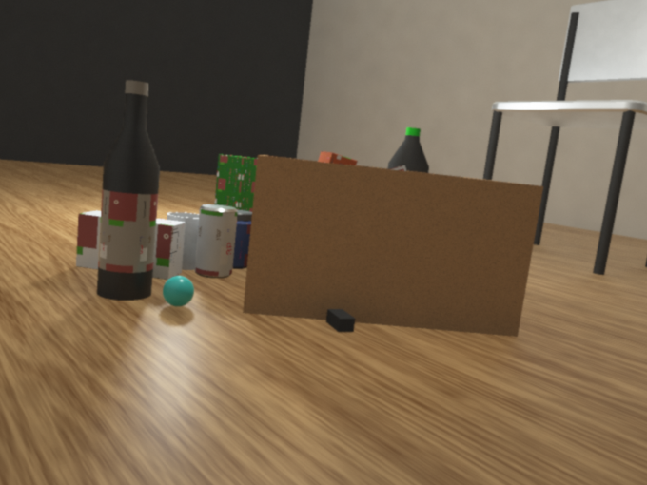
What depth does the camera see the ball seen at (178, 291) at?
717mm
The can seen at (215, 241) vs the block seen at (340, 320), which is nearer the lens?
the block
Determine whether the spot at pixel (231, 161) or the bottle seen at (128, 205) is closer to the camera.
the bottle seen at (128, 205)
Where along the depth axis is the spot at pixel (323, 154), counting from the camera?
900mm
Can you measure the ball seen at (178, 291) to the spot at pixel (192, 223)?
257mm
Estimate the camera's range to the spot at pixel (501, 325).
786mm
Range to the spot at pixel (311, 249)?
741mm
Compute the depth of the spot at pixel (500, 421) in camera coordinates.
508mm
